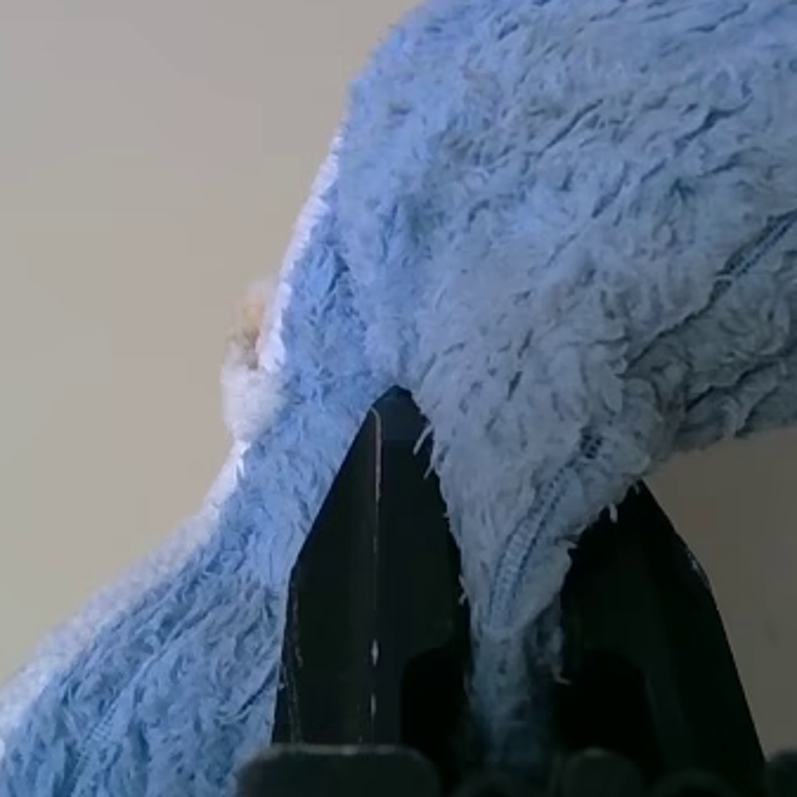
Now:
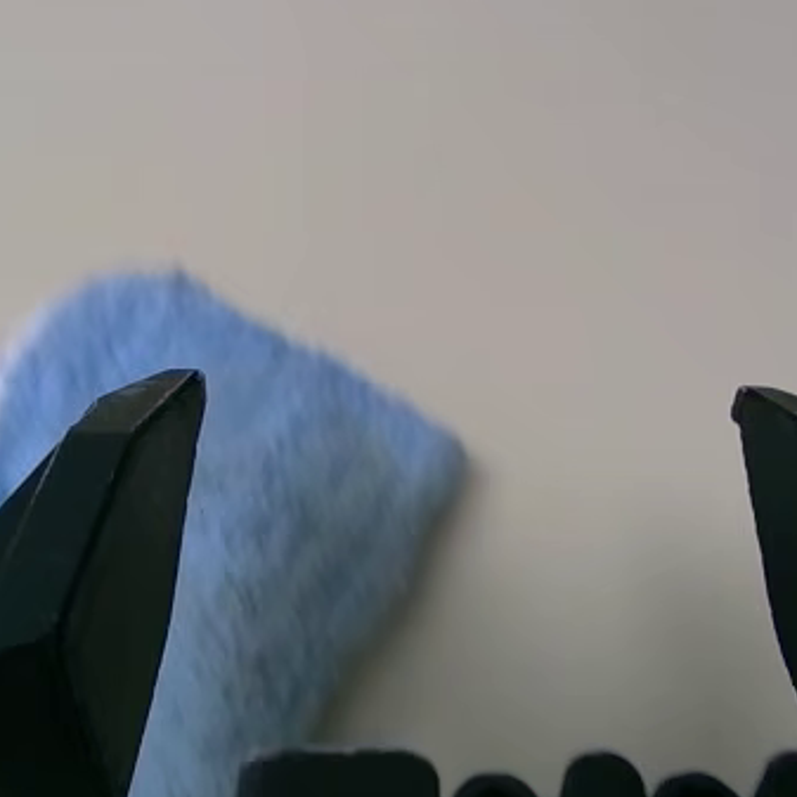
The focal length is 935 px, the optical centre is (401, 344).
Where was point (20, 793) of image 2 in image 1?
on the gripper
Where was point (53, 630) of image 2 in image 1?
on the gripper
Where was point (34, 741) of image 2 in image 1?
on the gripper
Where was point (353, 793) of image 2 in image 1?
on the gripper
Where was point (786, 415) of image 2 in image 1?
on the gripper
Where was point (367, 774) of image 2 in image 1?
on the gripper
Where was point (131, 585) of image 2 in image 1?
on the gripper
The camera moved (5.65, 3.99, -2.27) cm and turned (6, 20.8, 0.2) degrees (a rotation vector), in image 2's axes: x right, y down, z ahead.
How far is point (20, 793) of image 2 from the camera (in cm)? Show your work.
In image 1: it moves with the camera, so can't triangulate
Estimated depth ≈ 7.7 cm
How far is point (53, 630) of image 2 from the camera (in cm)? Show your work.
In image 1: it moves with the camera, so can't triangulate
Estimated depth ≈ 7.7 cm
